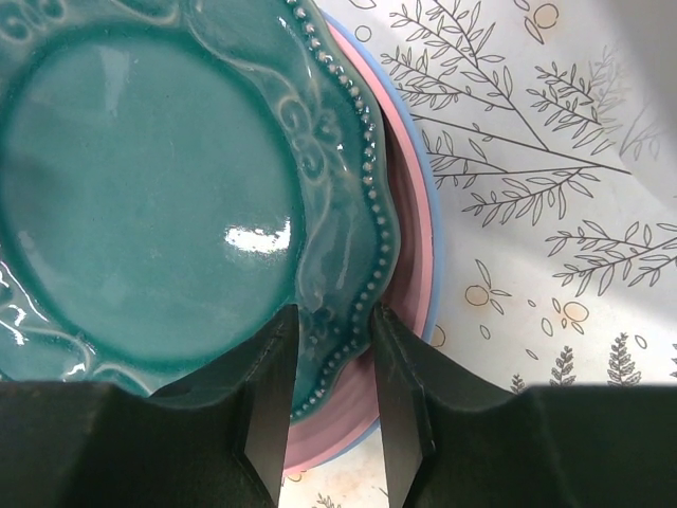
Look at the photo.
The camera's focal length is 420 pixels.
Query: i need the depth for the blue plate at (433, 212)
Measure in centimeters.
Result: approx. 14.1 cm
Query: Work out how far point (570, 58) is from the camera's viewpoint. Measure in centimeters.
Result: approx. 13.2 cm
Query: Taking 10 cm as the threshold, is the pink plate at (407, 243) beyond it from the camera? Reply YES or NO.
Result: YES
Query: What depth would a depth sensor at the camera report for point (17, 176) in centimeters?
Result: approx. 17.2 cm
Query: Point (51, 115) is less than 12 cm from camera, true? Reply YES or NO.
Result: NO
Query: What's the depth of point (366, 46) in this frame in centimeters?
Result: approx. 15.4 cm
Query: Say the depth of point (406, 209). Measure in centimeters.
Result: approx. 13.9 cm
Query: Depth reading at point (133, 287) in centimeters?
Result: approx. 17.6 cm
